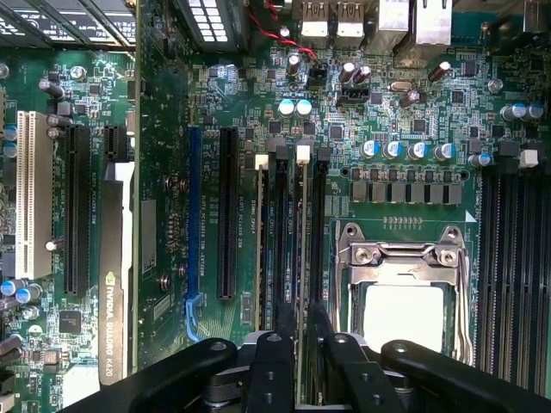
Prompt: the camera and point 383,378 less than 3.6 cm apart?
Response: Nope

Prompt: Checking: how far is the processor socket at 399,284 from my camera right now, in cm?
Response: 18.1 cm

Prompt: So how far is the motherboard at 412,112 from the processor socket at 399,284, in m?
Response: 0.094 m

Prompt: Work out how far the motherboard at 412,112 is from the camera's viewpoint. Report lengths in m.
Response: 0.185 m

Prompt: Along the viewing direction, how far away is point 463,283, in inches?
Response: 7.3 in

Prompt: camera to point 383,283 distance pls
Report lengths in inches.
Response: 7.1 in

